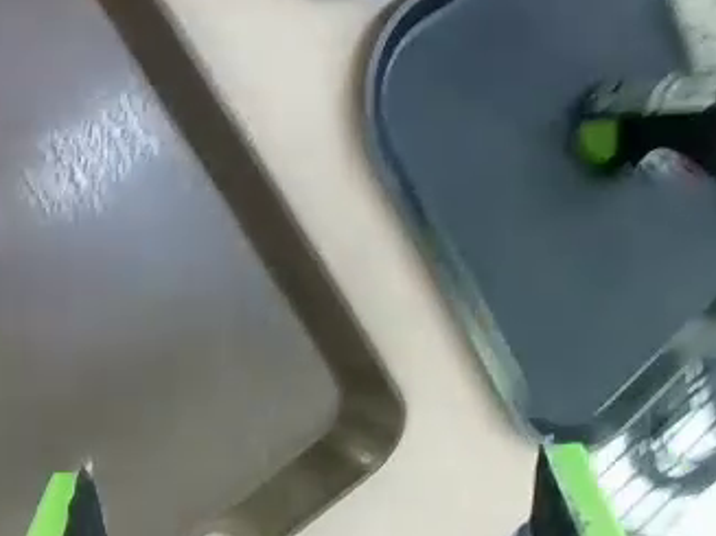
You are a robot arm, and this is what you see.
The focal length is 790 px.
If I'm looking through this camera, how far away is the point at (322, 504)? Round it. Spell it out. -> Thirty-five centimetres.
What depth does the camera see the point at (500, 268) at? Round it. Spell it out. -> Forty centimetres.
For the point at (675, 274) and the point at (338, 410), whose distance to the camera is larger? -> The point at (675, 274).
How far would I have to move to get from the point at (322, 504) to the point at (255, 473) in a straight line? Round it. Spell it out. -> Three centimetres.
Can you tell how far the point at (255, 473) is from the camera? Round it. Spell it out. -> Thirty-six centimetres.
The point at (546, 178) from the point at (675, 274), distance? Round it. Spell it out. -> Twelve centimetres.
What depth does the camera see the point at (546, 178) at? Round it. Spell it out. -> Forty centimetres.
